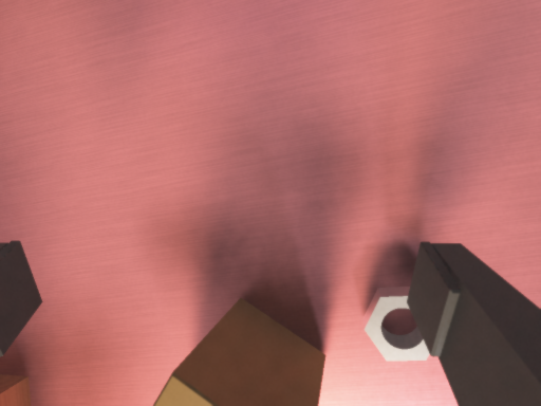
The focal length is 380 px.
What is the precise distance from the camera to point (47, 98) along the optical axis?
120 mm

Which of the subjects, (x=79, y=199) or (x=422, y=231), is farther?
(x=79, y=199)

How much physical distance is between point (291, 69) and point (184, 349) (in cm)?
8.7

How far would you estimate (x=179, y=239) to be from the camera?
11.4 centimetres

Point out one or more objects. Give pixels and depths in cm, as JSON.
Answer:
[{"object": "nut", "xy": [388, 339], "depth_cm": 9.7}]

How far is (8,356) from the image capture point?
12.9 cm

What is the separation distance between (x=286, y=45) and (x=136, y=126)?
0.162 ft

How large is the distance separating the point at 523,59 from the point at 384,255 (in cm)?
5.8

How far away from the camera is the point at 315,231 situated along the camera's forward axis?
105mm

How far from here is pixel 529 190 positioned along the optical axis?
0.09 meters

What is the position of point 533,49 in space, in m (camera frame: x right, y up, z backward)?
(0.062, 0.036, -0.091)

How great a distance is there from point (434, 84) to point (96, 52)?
96 mm

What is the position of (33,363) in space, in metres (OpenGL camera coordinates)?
(-0.079, -0.053, -0.128)

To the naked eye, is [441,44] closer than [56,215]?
Yes

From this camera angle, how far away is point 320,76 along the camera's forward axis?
0.10m

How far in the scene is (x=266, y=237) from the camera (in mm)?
108

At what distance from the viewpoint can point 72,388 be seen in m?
0.12
